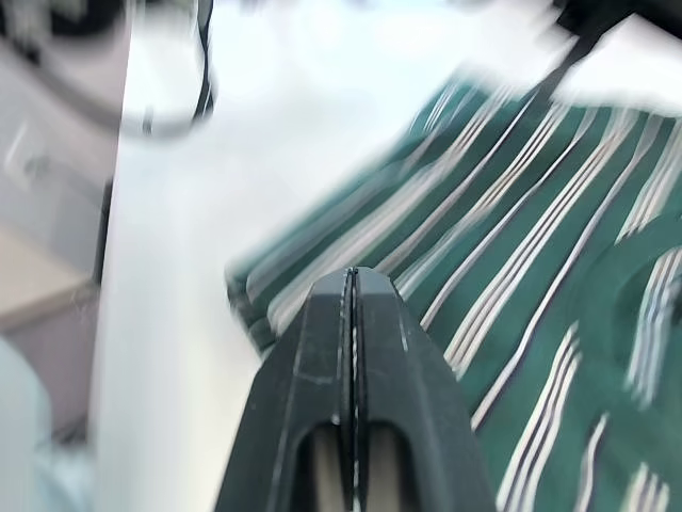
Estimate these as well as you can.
Which has the lower depth value, the striped cloth seen at (533, 268) or the spot at pixel (392, 303)? the spot at pixel (392, 303)
How far is the spot at pixel (290, 233) from me, looking through this camera? Report lengths in cm. about 22.0 centimeters
From the camera, how far is the spot at pixel (261, 265)? Report lengths in cm. about 20.7 centimeters
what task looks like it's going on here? it looks like a green striped cloth is being handled, maybe to fold or straighten it.
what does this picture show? it shows a gripper's dark jaws over a green striped cloth spread on a white surface.
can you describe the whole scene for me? a dark green cloth with white and dark stripes lies on a white surface, with the gripper's dark jaws pointing at it from the bottom of the view. blurry dark shapes, maybe parts of other equipment, show along the top, and a cable-like loop hangs at the upper left. the left side past the white surface is out of focus, with greyish and tan areas.
